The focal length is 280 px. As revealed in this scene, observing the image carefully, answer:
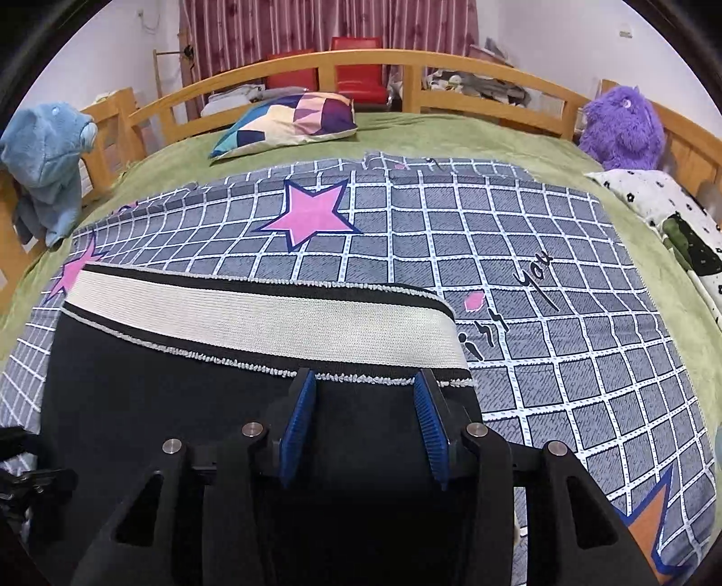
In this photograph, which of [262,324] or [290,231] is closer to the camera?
[262,324]

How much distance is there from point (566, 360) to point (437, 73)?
1902 millimetres

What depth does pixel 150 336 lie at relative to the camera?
135mm

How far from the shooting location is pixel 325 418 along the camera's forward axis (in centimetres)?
11.3

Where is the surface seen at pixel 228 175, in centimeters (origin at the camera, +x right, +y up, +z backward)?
(-28.7, 27.1, -47.8)

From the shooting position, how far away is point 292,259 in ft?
0.85

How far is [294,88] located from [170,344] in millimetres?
1883

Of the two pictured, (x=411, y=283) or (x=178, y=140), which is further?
(x=178, y=140)

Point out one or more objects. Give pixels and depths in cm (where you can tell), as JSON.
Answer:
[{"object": "wooden-railed bed", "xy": [478, 75]}, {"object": "green blanket", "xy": [640, 252]}, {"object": "purple plush", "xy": [622, 128]}, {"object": "grey checked sheet", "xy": [518, 280], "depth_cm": 23.5}, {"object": "patchwork pillow", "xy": [289, 123], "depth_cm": 54.0}]

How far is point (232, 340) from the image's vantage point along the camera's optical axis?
0.456 ft

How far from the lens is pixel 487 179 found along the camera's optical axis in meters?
0.31

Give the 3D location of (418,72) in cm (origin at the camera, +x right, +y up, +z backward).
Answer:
(17.2, 77.8, -66.7)

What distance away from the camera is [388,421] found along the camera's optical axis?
0.11m

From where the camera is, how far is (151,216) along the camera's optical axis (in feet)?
1.12

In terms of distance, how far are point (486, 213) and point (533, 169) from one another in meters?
0.37

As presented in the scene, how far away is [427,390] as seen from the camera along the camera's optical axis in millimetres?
105

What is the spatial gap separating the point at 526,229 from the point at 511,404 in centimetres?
21.6

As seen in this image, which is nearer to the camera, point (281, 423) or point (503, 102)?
point (281, 423)
